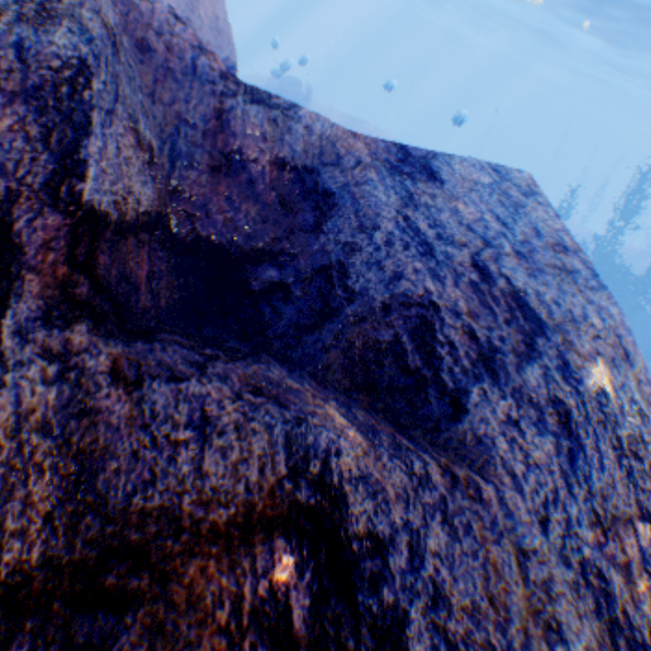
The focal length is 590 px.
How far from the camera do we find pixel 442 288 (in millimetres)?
2501

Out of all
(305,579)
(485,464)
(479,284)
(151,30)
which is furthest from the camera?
(151,30)

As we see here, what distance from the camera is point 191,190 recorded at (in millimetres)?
2759

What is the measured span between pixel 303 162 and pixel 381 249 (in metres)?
0.75

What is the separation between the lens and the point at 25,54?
1.95 m

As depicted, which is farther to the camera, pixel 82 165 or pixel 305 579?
pixel 82 165

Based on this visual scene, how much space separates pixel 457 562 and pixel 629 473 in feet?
2.83

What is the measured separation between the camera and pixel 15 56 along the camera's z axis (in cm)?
194

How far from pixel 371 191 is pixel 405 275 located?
57 cm

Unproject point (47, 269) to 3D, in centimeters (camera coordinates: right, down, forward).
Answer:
(-84, -18, 184)

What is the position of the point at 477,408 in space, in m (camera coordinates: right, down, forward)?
(0.55, 0.28, 2.20)

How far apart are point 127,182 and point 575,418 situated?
6.17 feet

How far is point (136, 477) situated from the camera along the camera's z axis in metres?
1.73

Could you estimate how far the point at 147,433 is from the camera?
1.77 meters

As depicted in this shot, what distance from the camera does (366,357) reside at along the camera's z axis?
2.41m

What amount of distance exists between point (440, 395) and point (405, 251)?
2.24ft

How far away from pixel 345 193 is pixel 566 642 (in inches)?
77.3

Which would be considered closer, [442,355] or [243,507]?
[243,507]

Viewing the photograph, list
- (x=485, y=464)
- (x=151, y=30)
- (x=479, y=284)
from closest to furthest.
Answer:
(x=485, y=464), (x=479, y=284), (x=151, y=30)

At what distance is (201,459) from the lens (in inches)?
70.3

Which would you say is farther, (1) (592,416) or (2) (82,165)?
(1) (592,416)

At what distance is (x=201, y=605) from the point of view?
1673 millimetres

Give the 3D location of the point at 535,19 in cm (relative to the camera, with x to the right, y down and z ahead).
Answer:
(1381, -2011, 3545)
